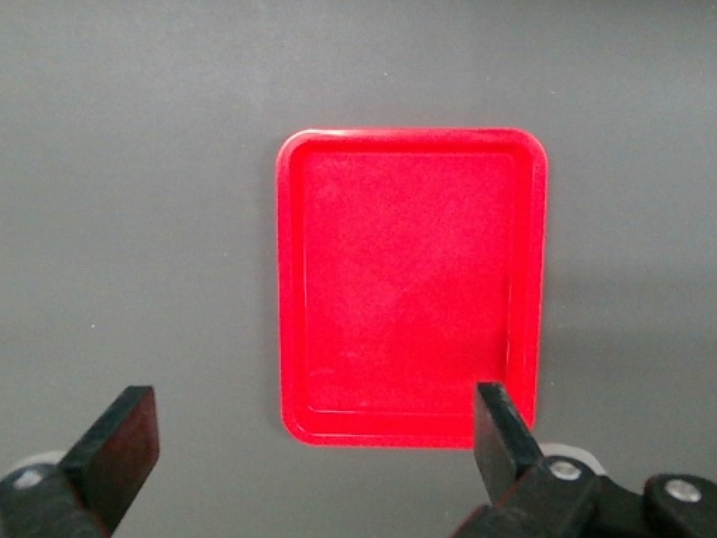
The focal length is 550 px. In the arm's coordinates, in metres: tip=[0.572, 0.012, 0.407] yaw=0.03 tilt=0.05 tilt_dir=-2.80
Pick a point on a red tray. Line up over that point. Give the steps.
Red tray: pixel (412, 284)
Spot straight below the gripper: (361, 232)
Offset right in the picture ≈ 0.054 m
Offset up in the picture ≈ -0.056 m
Picture right, in the arm's axes = (cos(yaw), sin(yaw)) = (cos(0.03), sin(0.03)) = (1.000, 0.030)
Picture up, in the arm's axes = (-sin(yaw), cos(yaw)) = (-0.030, 1.000)
Move = offset right * picture right + offset up * picture up = 0.054 * (1.000, 0.030) + (-0.056) * (-0.030, 1.000) = (0.056, -0.054) m
Goal = tip + move = (0.572, 0.012) + (0.056, -0.054) = (0.628, -0.042) m
Length of the move = sqrt(0.056^2 + (-0.054)^2) = 0.078 m
Lined up before the move (within 0.02 m)? 0.078 >= 0.02, so no
